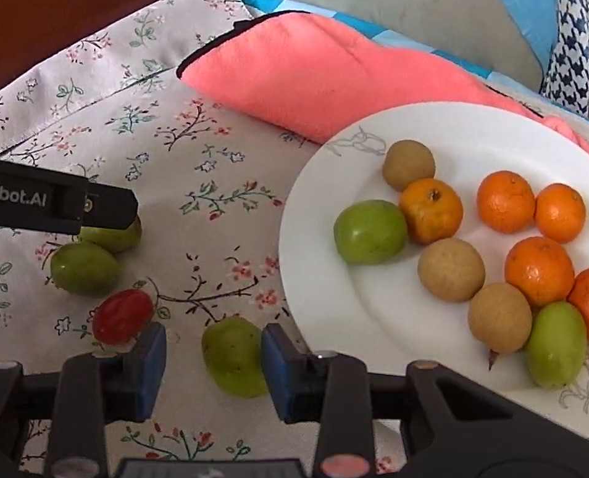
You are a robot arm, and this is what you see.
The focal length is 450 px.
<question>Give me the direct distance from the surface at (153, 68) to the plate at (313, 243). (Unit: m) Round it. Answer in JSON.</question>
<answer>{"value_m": 0.24}</answer>
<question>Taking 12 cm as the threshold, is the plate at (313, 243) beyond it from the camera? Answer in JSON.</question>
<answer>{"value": true}</answer>
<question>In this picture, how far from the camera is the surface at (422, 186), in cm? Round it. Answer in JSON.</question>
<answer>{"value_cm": 21}</answer>
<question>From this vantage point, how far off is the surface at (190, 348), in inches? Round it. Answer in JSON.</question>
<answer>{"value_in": 8}</answer>
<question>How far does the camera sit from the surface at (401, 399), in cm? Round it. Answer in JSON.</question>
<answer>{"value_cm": 9}</answer>
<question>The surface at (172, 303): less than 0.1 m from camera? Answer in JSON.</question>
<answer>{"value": false}</answer>
